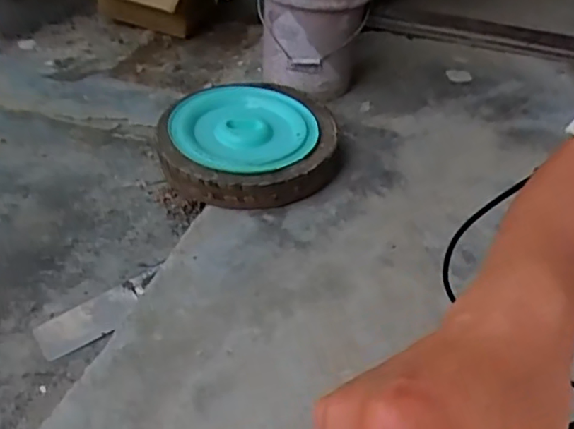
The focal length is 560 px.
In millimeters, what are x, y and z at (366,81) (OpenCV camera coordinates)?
(245, -410, 1725)

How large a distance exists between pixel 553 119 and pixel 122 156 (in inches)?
48.48

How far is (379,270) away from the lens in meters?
1.135

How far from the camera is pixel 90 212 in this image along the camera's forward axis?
135.9cm

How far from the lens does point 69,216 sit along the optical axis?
133.2 centimetres

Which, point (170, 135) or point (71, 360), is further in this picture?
point (170, 135)

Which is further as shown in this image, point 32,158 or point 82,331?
point 32,158

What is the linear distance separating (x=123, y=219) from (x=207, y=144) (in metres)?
0.269

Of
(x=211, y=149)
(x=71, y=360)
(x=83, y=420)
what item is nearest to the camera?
(x=83, y=420)

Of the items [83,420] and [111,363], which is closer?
[83,420]

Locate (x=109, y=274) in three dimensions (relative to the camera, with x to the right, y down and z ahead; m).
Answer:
(-0.374, 0.127, 1.177)

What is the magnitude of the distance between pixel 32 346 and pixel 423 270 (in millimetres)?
758

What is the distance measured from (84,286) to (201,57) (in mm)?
918

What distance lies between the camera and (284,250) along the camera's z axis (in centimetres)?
114.3

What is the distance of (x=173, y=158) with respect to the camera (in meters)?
1.237

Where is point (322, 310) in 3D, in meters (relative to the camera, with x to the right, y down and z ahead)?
(0.066, 0.178, 1.032)

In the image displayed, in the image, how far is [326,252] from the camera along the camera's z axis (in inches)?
45.30

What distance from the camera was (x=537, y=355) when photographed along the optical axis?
20.0 centimetres

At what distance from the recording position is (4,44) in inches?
72.10

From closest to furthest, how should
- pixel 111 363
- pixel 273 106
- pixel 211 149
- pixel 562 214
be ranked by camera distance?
pixel 562 214, pixel 111 363, pixel 211 149, pixel 273 106

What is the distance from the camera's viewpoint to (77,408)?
2.757 ft

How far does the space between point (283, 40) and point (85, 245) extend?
0.776 meters

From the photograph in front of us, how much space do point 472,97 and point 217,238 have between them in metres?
1.001
